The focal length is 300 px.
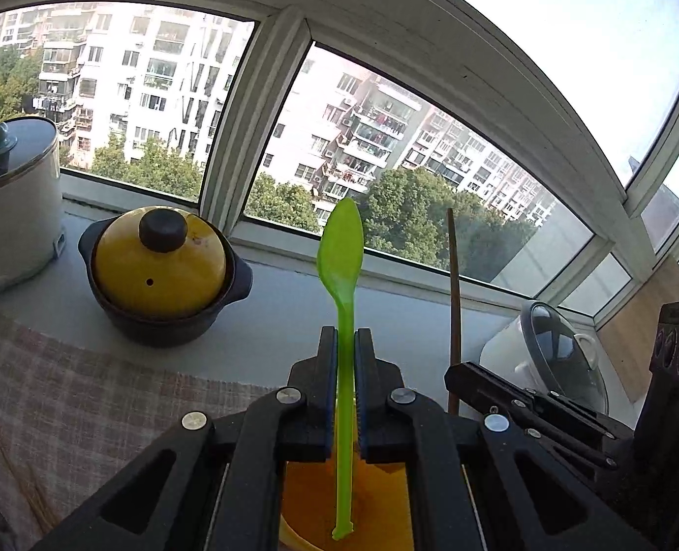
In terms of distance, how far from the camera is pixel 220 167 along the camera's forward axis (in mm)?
354

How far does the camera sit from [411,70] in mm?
283

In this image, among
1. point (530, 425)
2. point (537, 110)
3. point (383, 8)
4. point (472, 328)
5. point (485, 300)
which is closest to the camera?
point (530, 425)

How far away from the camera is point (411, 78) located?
299 millimetres

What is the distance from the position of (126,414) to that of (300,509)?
7.41 inches

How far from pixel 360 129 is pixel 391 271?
26.8cm

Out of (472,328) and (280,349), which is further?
(472,328)

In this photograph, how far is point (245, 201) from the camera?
1.422 feet

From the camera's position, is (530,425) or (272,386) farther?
(272,386)

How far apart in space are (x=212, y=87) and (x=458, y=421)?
16.12 inches

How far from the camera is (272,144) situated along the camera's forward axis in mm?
379

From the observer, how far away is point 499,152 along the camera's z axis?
426 millimetres

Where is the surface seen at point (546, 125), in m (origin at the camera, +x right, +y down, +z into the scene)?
(0.297, -0.212, 0.320)

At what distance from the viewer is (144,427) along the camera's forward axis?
0.713ft

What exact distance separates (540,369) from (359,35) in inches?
18.05

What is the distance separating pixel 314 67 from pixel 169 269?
0.28m

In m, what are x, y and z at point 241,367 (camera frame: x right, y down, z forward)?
(-0.109, 0.104, 0.318)

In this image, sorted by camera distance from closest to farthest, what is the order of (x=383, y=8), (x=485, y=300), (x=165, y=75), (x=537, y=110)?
(x=383, y=8) < (x=165, y=75) < (x=537, y=110) < (x=485, y=300)

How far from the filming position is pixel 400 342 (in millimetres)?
463

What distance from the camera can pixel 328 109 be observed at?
353mm

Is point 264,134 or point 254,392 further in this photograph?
point 264,134

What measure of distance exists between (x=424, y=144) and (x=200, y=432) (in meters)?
0.45

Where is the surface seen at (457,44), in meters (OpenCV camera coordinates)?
(0.131, -0.252, 0.243)
